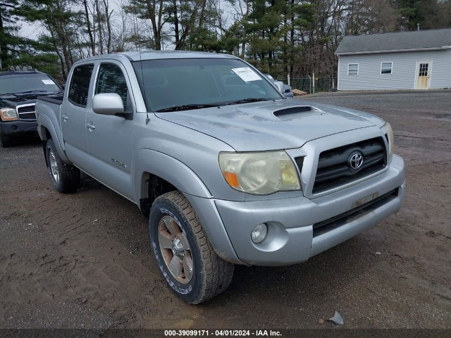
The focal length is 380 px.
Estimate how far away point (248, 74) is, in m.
4.11
